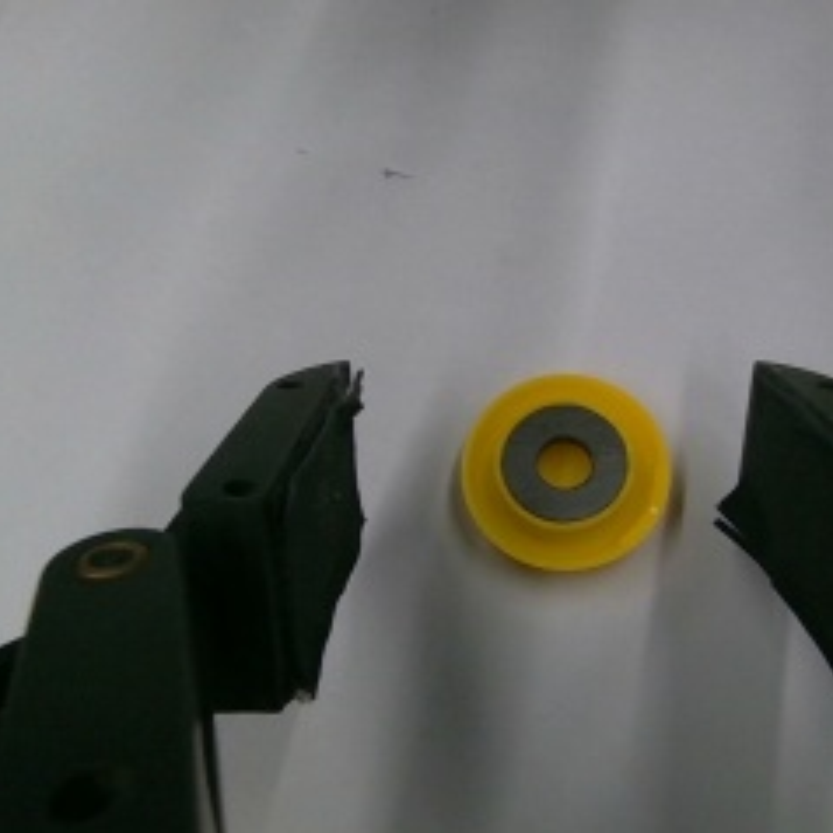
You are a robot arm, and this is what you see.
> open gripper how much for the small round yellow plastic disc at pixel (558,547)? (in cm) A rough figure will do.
3 centimetres
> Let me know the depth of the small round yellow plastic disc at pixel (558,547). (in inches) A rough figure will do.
4 inches
